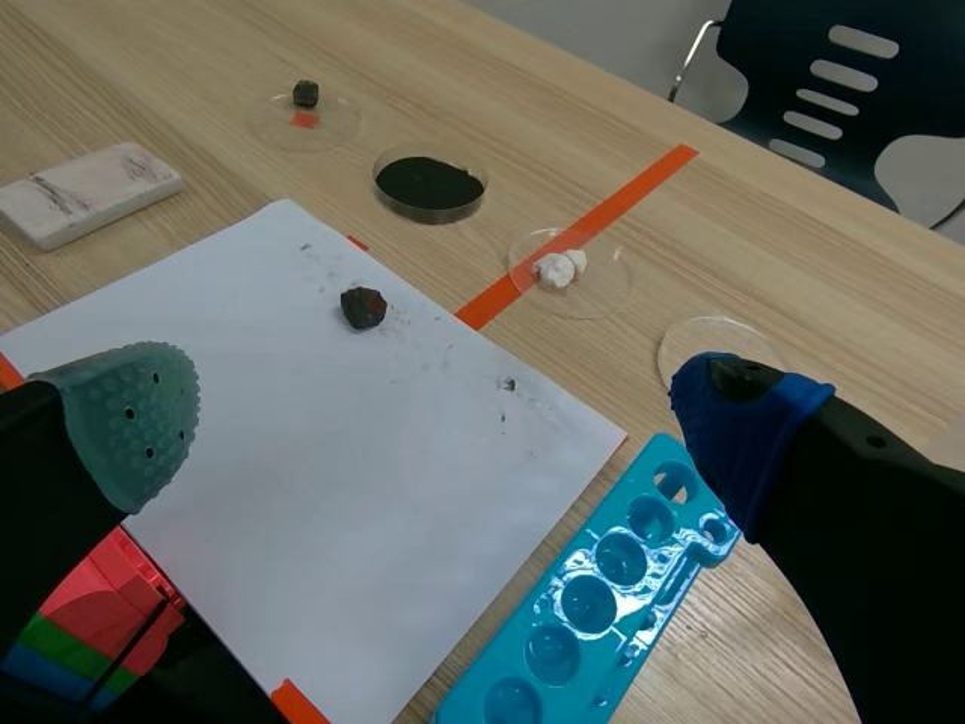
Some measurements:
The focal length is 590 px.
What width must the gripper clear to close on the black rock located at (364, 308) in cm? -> My estimate is 2.4 centimeters.
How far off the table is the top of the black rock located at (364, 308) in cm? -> It reaches 1.7 centimeters.
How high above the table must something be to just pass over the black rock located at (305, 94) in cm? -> Its top is 1.7 centimeters up.
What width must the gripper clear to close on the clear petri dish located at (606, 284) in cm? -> roughly 9.1 centimeters
